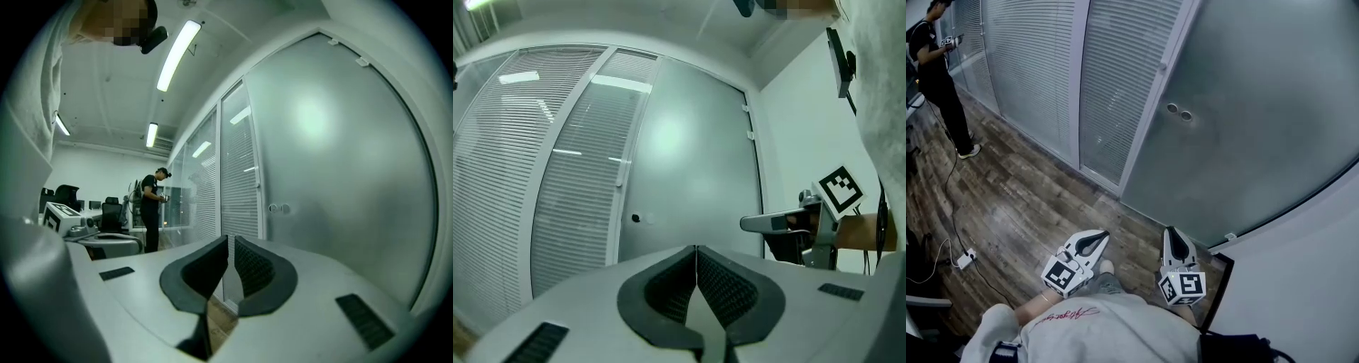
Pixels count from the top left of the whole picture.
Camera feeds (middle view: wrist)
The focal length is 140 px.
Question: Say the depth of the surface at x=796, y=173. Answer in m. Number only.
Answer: 0.77

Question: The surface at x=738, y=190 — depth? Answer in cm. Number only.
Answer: 79

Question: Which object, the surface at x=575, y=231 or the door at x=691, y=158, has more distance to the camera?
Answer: door at x=691, y=158

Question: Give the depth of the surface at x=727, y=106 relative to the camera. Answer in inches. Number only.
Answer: 39

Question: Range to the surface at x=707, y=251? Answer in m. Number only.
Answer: 0.09

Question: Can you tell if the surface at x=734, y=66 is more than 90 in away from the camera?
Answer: nope

